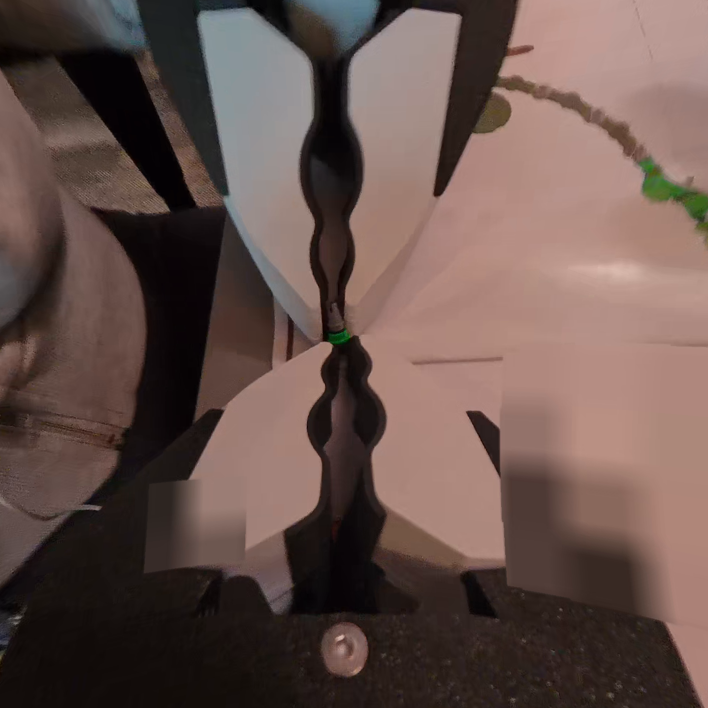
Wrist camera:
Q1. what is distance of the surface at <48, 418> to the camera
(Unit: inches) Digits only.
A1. 6.9

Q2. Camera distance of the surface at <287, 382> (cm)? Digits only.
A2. 10.3

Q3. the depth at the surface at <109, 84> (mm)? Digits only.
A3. 333

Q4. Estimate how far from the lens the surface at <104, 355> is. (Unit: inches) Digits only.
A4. 8.2

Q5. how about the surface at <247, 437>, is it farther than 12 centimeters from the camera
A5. No.

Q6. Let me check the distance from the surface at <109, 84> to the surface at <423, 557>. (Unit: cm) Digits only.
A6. 42.6

